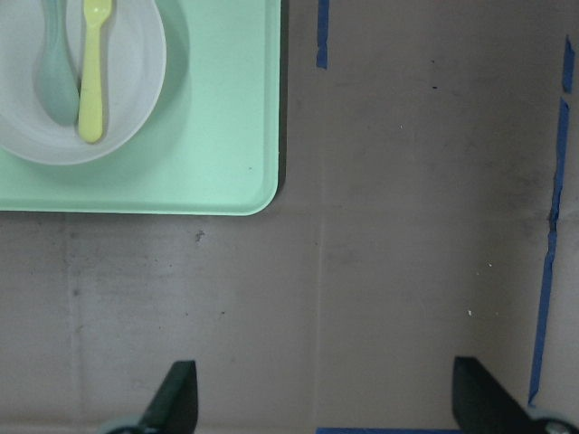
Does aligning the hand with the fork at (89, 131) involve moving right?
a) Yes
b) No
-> b)
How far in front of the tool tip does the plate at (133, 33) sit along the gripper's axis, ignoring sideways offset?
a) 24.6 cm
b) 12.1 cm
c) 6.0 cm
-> a)
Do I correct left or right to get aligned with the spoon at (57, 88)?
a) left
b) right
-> a)
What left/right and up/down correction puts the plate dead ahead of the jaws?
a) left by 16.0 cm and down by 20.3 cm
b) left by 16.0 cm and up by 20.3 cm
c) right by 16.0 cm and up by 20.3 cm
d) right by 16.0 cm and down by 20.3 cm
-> b)
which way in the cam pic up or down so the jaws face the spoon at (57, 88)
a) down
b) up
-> b)
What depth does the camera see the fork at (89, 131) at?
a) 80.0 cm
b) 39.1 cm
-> b)
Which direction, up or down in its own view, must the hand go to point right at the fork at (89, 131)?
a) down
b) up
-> b)
